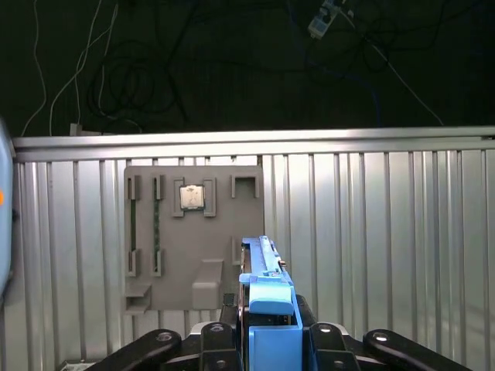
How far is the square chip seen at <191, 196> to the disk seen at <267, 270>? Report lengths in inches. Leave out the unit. 12.0
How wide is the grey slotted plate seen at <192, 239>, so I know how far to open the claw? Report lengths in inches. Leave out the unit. 7.6
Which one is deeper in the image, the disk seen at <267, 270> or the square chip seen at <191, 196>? square chip
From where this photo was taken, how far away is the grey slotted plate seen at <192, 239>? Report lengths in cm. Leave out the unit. 45.9
